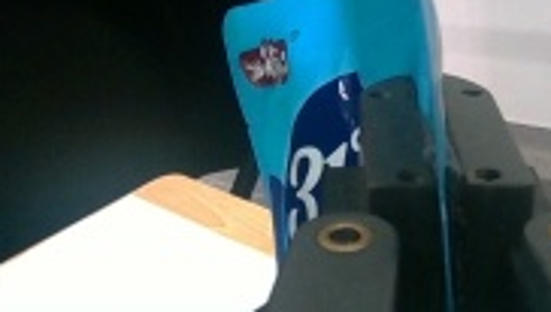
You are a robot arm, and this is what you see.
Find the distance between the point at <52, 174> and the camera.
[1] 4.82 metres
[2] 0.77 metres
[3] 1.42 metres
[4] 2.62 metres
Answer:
3
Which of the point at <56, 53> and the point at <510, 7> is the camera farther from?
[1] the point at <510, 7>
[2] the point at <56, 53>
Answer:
1
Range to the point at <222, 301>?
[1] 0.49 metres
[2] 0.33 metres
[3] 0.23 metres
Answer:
1
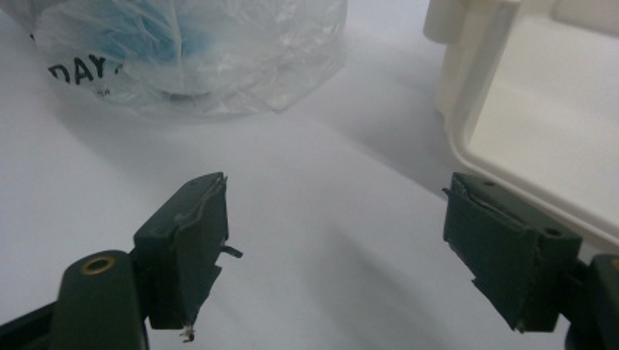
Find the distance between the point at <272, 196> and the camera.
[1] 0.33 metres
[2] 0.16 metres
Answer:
2
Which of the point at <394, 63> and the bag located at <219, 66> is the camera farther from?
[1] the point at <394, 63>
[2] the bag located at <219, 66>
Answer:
1
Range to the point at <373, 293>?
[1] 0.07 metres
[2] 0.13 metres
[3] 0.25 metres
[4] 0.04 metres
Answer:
2
